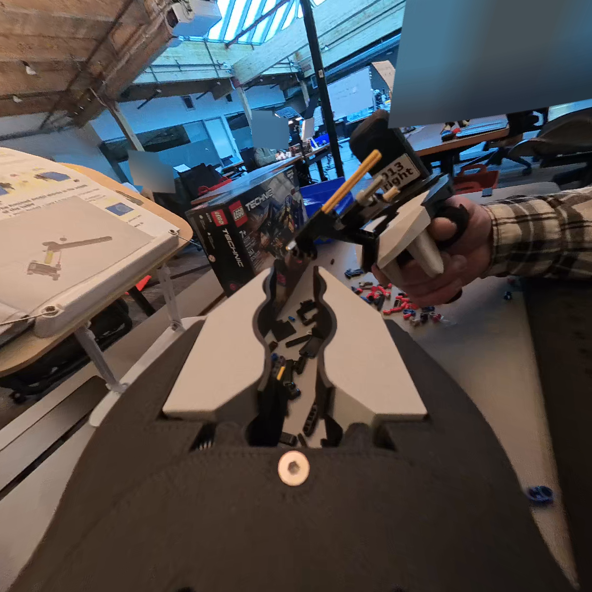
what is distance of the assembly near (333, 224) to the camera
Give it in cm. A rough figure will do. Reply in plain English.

The distance between the lens and the assembly near (333, 224) is 14 centimeters.

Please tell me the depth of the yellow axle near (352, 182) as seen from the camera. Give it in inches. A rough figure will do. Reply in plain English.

The estimated depth of the yellow axle near (352, 182) from the camera is 6 inches.

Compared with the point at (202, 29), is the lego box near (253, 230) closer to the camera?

Yep.

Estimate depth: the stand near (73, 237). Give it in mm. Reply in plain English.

From the lens, the stand near (73, 237) is about 306 millimeters away.

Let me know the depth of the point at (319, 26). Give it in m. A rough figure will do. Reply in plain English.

Measured from the camera, the point at (319, 26) is 4.98 meters away.

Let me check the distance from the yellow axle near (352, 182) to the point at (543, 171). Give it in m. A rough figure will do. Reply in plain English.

The distance of the yellow axle near (352, 182) from the point at (543, 171) is about 3.11 meters.

